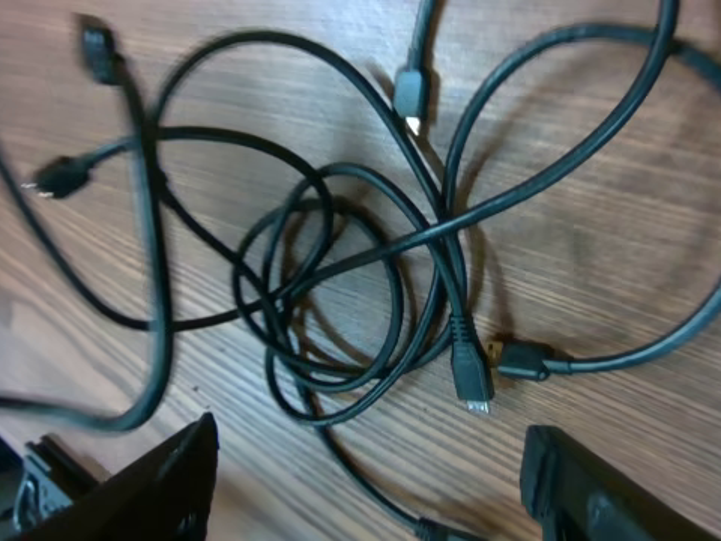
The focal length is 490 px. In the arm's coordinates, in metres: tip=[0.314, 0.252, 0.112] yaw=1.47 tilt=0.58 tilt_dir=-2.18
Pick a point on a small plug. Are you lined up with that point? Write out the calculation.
Small plug: pixel (413, 81)
Spot straight below the gripper: (528, 314)
Error right in the picture ≈ -0.050 m
Error up in the picture ≈ 0.095 m
Picture right, in the arm's axes = (cos(yaw), sin(yaw)) = (cos(1.47), sin(1.47)) = (0.101, 0.995)
Picture up, in the arm's axes = (-sin(yaw), cos(yaw)) = (-0.995, 0.101)
Move = error right × picture right + error up × picture up = -0.050 × (0.101, 0.995) + 0.095 × (-0.995, 0.101) = (-0.100, -0.040) m
Goal = tip + move = (0.314, 0.252) + (-0.100, -0.040) = (0.214, 0.212) m
Length of the move = √((-0.100)² + (-0.040)²) = 0.108 m
Lined up (within 0.02 m)? 0.108 ≥ 0.02, so no
